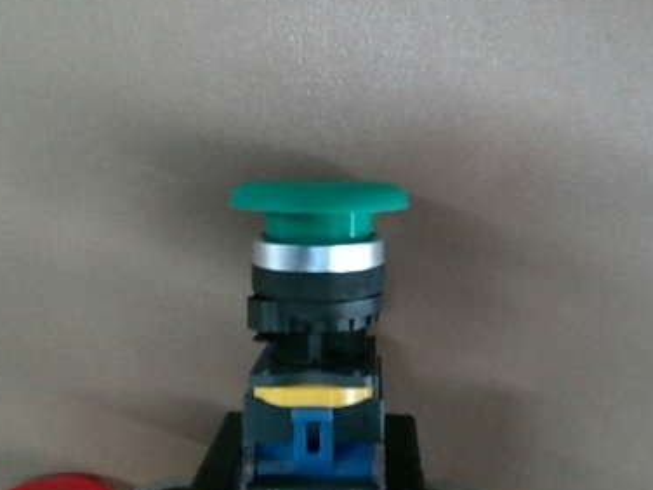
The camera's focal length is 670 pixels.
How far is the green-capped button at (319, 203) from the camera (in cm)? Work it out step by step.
Actual size: about 1.3 cm
Endpoints: (319, 181), (319, 244)
Apparent size = 244 - 181 = 63 px
Depth = focal length * actual size / apparent size = 670 * 1.3 / 63 = 13.8 cm
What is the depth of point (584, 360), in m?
0.172
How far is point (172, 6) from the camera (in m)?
0.165
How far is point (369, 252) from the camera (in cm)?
14.4
